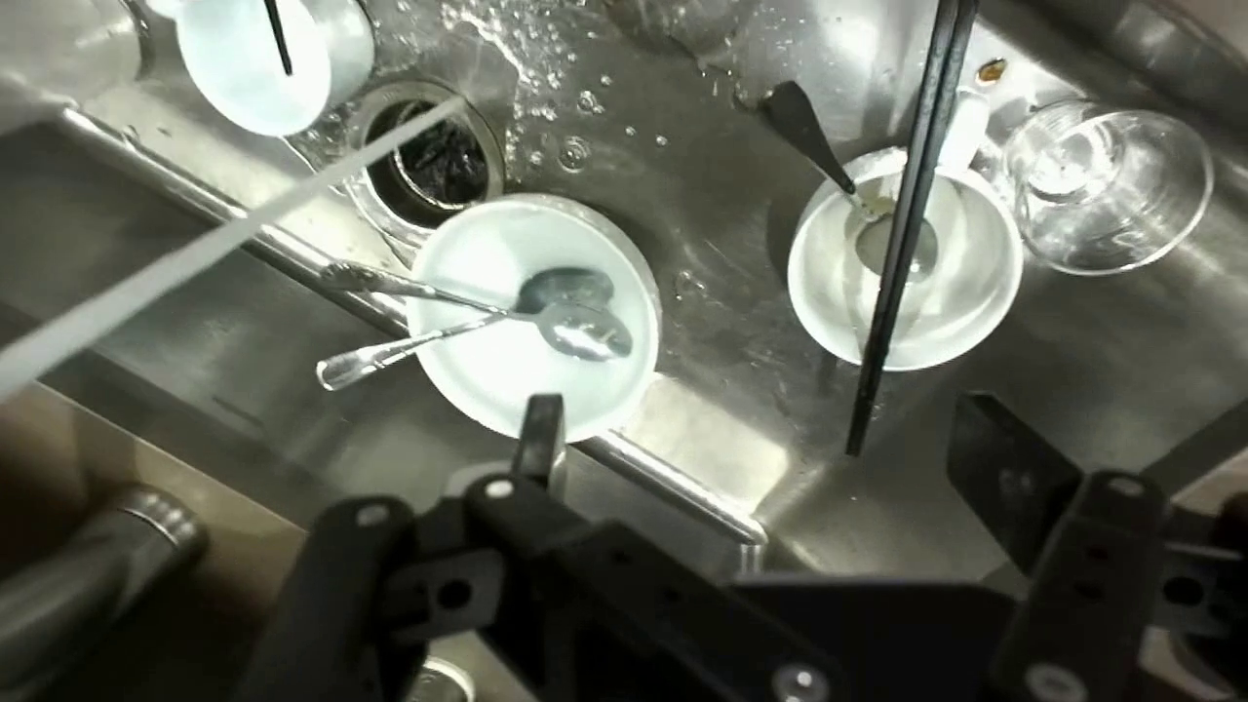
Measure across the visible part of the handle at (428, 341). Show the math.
Actual span ≈ 12.2 cm
Edges: (317, 379), (504, 316)
Span in the image = √((504 - 317)² + (379 - 316)²) = 197 px
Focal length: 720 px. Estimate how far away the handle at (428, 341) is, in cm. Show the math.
Depth = focal length × actual span / span in the image = 720 × 12.2 / 197 = 44.6 cm
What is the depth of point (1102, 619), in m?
0.079
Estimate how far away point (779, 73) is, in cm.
39.9
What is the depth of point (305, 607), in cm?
8.9
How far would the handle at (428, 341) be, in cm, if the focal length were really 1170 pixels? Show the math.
Depth = focal length × actual span / span in the image = 1170 × 12.2 / 197 = 72.5 cm
